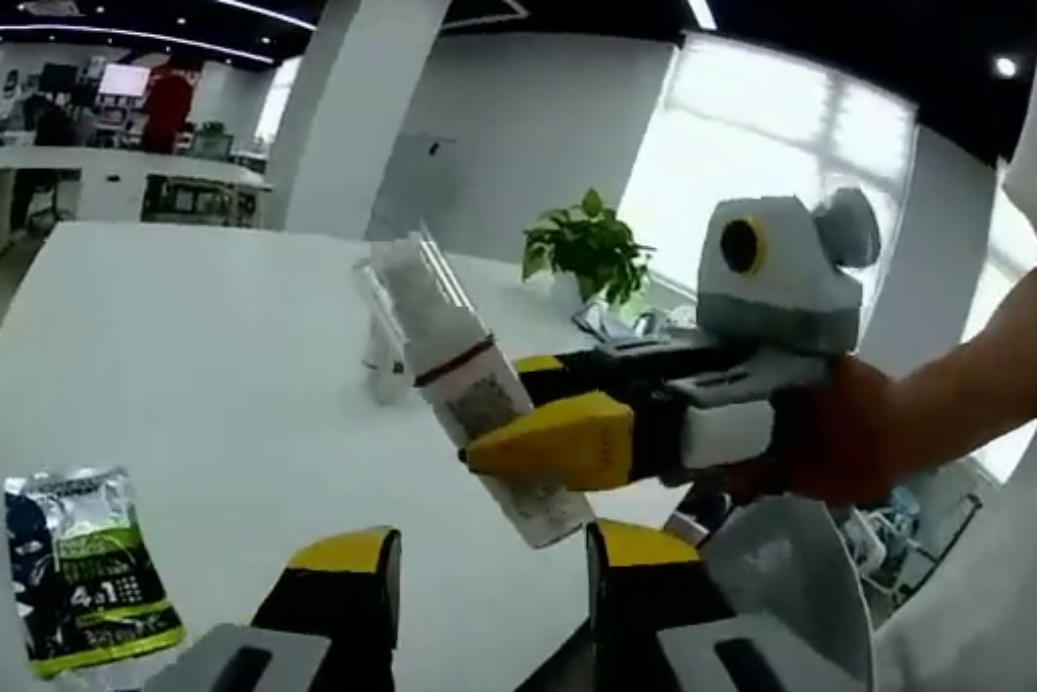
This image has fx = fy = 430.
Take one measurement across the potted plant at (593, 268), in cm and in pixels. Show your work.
True size ≈ 38.2 cm
Edges: (541, 215), (626, 302)
Size in pixels = √((626 − 541)² + (302 − 215)²) = 122 px
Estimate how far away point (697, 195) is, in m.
2.203
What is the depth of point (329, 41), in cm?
237.7
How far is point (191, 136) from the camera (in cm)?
301.0
